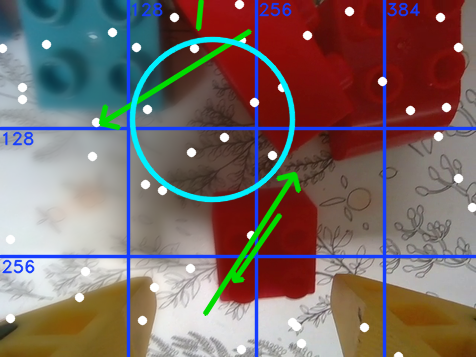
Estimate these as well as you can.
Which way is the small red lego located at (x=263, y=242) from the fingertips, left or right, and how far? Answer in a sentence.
In the left-right direction, the small red lego located at (x=263, y=242) is displaced from the claw by 0.006m right.
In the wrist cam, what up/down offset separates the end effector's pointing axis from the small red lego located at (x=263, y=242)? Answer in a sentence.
Seen from the wrist camera, the small red lego located at (x=263, y=242) sits off the gripper axis vertically, at 0.018m up.
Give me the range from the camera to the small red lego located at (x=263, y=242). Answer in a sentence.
The distance from the camera to the small red lego located at (x=263, y=242) is 0.086m.
